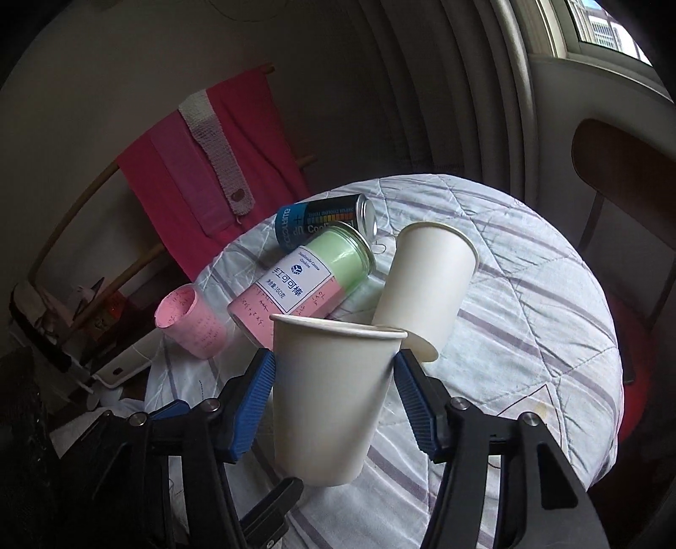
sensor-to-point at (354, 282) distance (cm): 23.9
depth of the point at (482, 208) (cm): 27.8
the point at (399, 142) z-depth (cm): 104.6
